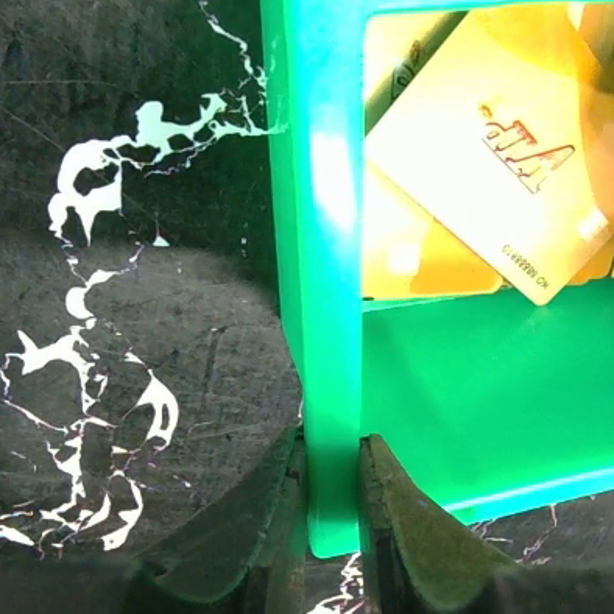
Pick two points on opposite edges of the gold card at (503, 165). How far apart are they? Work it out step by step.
Physical size ≈ 5.2 cm
Edge pixels: (448, 228), (596, 62)
Size in the image = √((596 - 448)² + (228 - 62)²) = 222 px
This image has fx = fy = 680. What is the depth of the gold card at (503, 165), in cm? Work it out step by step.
Depth = focal length × physical size / size in the image = 680 × 5.2 / 222 = 15.9 cm
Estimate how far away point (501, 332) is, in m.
0.195
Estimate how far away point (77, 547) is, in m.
0.238
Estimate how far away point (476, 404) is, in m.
0.176
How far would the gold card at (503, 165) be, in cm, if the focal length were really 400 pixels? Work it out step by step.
Depth = focal length × physical size / size in the image = 400 × 5.2 / 222 = 9.4 cm
